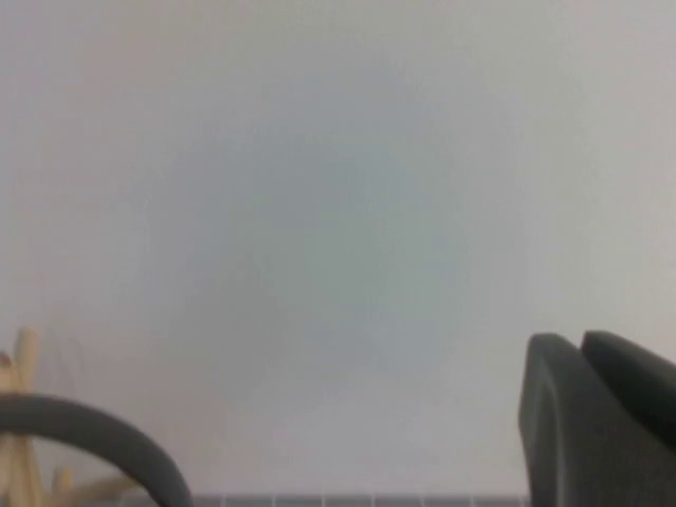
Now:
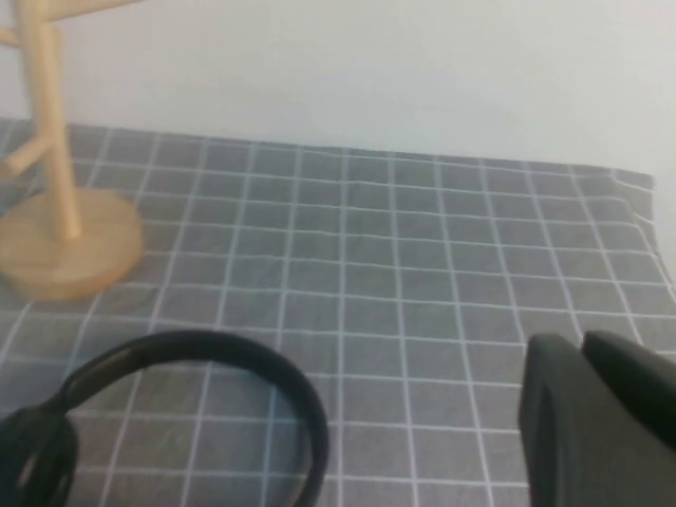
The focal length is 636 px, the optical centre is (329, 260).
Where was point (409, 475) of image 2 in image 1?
out of view
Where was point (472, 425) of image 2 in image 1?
out of view
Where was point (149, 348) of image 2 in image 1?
out of view
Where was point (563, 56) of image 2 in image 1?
hidden
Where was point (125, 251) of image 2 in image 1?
out of view
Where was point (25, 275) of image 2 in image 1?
out of view
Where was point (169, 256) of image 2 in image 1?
out of view
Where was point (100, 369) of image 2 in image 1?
out of view
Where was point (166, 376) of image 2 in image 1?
out of view
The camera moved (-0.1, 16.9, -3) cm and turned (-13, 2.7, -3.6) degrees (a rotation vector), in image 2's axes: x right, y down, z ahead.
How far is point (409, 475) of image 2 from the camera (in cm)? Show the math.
In image 1: out of view, so can't triangulate
Depth by eye ≈ 44.0 cm
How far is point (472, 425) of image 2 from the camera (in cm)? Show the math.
In image 1: out of view, so can't triangulate
Depth by eye ≈ 47.4 cm
